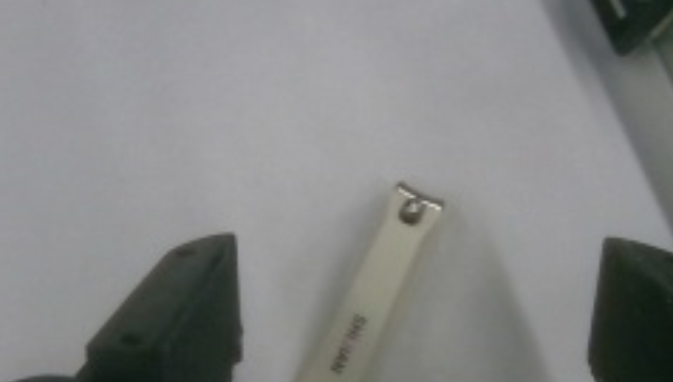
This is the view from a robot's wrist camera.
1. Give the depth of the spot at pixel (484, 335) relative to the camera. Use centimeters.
I'd say 12.5 cm.
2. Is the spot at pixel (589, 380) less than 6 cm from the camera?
no
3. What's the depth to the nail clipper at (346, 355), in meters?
Depth: 0.113 m.
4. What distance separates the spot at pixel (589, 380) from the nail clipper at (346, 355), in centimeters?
approx 5.2 cm
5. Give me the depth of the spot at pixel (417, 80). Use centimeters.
14.2 cm.
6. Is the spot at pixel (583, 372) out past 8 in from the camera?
no
